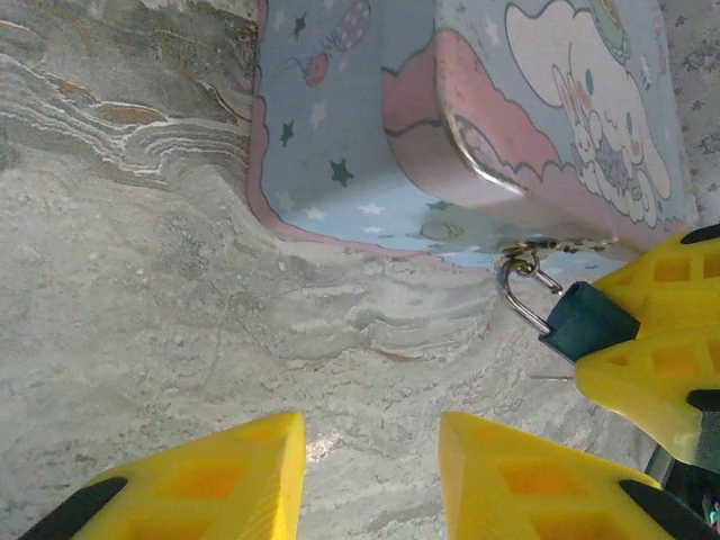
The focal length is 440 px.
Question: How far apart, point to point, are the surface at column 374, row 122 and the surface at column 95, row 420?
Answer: 3.5 inches

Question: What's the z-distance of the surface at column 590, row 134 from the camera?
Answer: 4.7 inches

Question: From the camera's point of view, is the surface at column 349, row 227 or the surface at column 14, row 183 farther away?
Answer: The surface at column 349, row 227

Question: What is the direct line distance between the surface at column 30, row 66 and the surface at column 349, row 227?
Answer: 3.3 inches

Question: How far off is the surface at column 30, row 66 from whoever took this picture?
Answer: 3.9 inches

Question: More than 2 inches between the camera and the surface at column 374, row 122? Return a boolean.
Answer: True

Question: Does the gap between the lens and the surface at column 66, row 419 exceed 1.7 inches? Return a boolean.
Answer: True

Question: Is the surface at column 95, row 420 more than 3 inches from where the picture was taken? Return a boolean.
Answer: True

